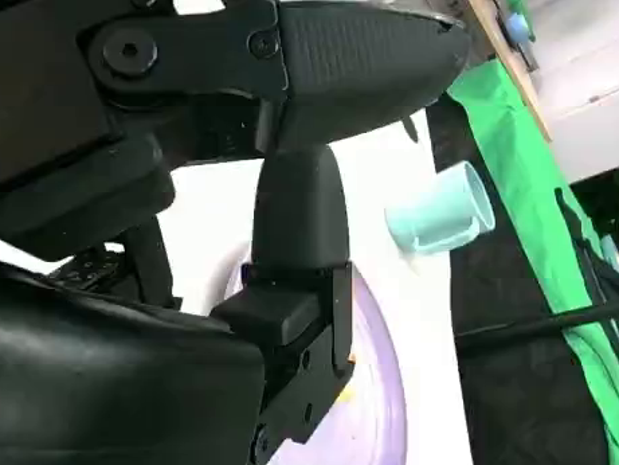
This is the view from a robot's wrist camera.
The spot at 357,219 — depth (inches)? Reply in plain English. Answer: The estimated depth of the spot at 357,219 from the camera is 18.8 inches.
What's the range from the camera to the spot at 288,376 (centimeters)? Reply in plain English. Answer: The spot at 288,376 appears at a camera distance of 8.6 centimeters.
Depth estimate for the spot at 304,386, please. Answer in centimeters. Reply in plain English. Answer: The camera sees the spot at 304,386 at a depth of 9.0 centimeters.
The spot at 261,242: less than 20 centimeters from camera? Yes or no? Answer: yes
